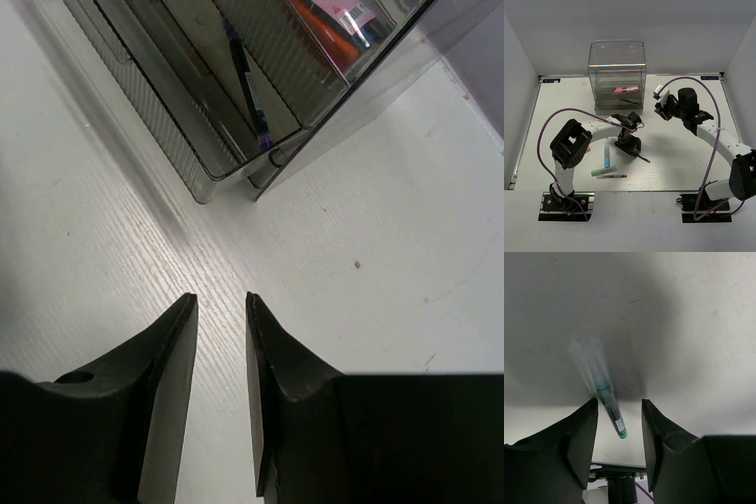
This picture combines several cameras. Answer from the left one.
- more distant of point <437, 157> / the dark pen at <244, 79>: point <437, 157>
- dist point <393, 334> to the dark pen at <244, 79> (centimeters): 24
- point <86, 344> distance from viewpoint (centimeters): 29
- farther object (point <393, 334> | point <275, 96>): point <393, 334>
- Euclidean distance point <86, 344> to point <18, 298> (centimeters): 6
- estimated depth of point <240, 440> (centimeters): 30
